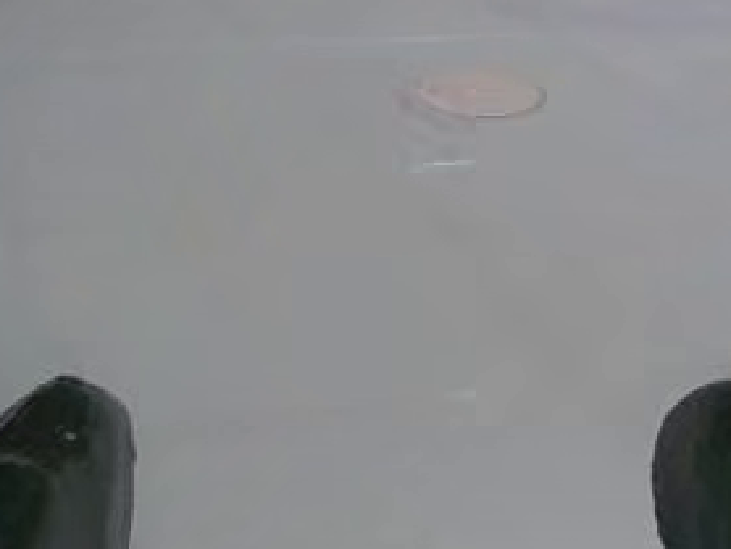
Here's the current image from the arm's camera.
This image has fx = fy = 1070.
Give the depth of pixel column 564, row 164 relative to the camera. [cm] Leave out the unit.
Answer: 32.9
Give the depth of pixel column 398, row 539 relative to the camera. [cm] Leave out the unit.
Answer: 18.8
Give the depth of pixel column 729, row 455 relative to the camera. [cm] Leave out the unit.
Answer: 8.9
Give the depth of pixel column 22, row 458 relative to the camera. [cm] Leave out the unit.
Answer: 7.8
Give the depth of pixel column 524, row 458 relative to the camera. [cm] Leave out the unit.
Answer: 20.9
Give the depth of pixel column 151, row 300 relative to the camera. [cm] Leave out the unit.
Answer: 25.2
